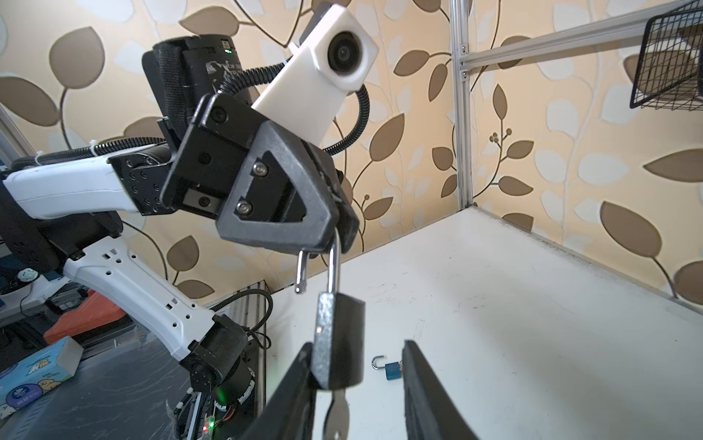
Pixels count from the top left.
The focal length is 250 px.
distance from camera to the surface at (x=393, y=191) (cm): 80.2
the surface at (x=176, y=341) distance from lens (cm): 36.0
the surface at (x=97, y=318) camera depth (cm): 67.4
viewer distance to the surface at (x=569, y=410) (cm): 33.4
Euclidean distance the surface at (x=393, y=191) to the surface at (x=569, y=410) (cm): 59.2
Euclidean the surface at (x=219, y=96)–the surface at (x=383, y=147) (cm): 64.3
